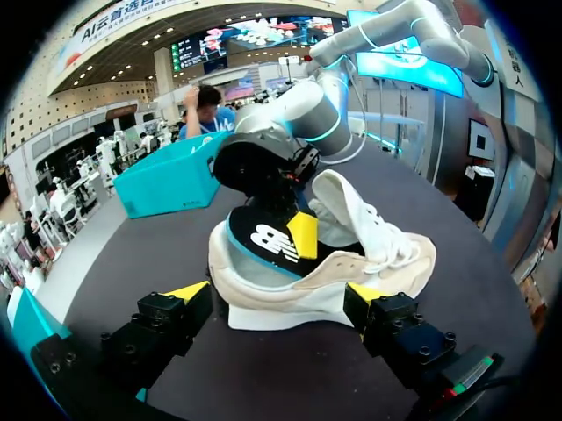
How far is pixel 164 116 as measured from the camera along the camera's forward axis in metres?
5.539

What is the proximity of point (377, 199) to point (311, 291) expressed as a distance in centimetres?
32.8

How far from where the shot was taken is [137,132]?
426.4cm

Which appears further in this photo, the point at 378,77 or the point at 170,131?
the point at 170,131

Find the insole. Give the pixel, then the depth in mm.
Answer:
[268, 241], 145 mm

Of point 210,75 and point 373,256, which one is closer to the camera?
point 373,256

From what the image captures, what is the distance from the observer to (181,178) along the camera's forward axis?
15.50 inches

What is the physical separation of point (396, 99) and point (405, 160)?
5.012 ft

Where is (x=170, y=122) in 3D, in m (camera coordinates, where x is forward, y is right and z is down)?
(5.713, -4.232, -3.624)

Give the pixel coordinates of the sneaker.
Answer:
(386, 264)

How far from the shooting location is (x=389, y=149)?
2961 mm

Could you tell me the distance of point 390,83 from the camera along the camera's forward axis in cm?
262.1

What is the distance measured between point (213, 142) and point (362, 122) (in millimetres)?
1500

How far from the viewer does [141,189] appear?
0.397 meters

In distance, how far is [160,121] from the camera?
5.464m

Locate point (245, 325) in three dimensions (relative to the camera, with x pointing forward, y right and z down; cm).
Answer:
(18.1, -3.8, 12.6)

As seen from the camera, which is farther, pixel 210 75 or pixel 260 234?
pixel 210 75

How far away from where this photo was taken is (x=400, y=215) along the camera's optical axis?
0.326 metres

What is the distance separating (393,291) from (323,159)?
54.3 centimetres
